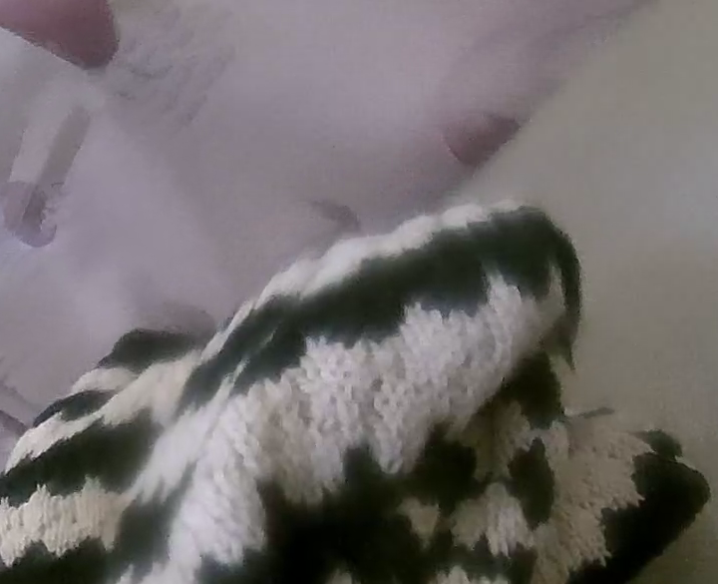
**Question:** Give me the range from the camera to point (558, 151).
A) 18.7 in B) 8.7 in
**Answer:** A)

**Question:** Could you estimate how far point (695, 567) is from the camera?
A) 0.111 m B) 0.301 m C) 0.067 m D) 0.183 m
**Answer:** D)

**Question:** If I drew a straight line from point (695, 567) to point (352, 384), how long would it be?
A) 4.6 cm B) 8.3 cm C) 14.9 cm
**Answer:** C)

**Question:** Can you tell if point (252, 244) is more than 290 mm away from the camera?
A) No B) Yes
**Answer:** B)

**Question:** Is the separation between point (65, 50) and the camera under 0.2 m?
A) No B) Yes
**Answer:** A)

